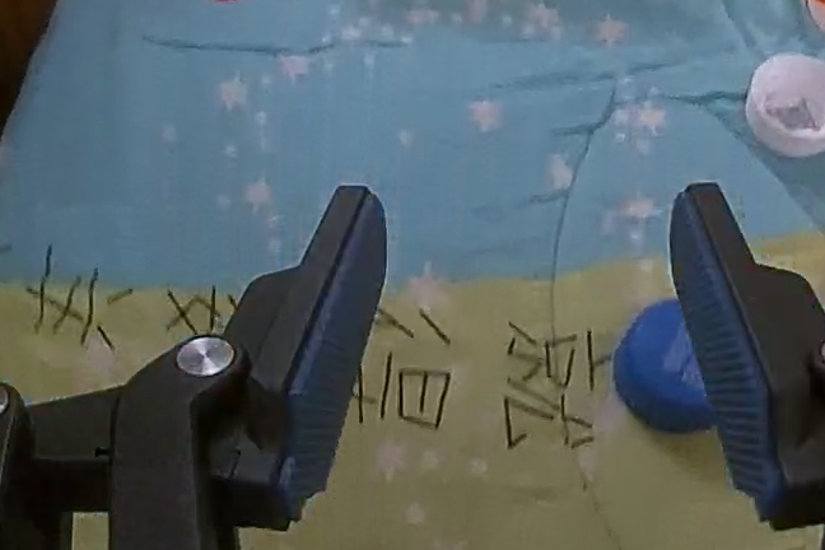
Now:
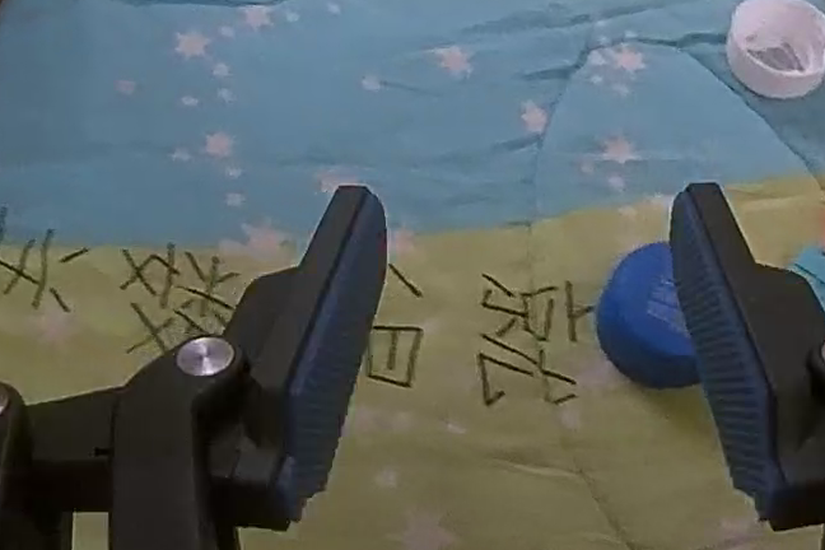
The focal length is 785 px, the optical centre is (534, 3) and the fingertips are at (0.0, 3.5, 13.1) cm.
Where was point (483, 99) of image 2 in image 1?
[511, 154]
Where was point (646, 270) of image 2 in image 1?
[662, 324]
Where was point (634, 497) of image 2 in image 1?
[644, 532]
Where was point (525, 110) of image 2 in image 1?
[551, 164]
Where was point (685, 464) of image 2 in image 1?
[693, 502]
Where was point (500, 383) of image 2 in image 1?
[523, 426]
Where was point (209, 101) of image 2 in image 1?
[249, 150]
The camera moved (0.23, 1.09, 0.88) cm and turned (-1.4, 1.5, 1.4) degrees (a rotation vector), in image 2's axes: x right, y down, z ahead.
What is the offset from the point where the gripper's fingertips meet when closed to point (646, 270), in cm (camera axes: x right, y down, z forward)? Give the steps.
Match in image 1: (662, 324)
Lens distortion: too large to triangulate
Depth: about 15.0 cm
Right of the camera: about 2.2 cm
Down from the camera: about 5.4 cm
From the fingertips = (right, down, depth) - fingertips = (2.2, 5.4, 15.0) - (0.0, 3.5, 13.1) = (2.2, 1.9, 1.9) cm
Between the fingers? no
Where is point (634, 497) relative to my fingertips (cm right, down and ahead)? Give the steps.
Match in image 1: (644, 532)
Lens distortion: too large to triangulate
Depth: about 12.4 cm
Right of the camera: about 1.9 cm
Down from the camera: about 9.2 cm
From the fingertips = (right, down, depth) - fingertips = (1.9, 9.2, 12.4) - (0.0, 3.5, 13.1) = (1.9, 5.7, -0.7) cm
Between the fingers? no
